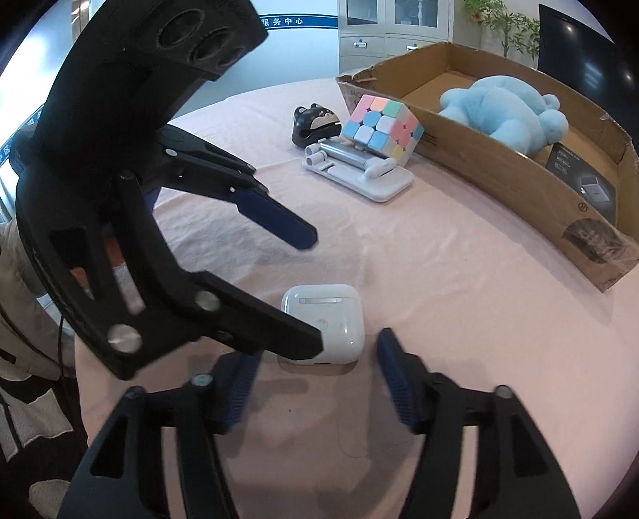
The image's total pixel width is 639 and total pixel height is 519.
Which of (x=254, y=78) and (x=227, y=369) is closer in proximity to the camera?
(x=227, y=369)

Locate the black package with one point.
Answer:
[578, 175]

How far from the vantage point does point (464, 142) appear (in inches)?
7.42

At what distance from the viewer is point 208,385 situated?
0.240 ft

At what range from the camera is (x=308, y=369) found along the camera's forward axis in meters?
0.117

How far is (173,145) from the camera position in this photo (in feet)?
0.341

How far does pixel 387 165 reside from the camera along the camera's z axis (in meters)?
0.206

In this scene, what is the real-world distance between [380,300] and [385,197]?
9.7cm

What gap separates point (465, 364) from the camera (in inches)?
4.34

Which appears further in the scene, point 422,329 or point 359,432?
point 422,329

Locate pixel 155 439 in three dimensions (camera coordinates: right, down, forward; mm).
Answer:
(-54, 60, 52)

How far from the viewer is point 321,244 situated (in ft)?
0.575

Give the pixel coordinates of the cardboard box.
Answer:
(519, 168)

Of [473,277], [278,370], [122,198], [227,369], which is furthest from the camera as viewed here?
[473,277]

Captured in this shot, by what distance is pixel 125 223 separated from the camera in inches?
2.51

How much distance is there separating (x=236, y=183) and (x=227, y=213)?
0.084m

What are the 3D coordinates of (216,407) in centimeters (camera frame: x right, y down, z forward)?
(-3.3, 4.7, 6.5)

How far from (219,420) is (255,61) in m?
1.694

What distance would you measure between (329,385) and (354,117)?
243 millimetres
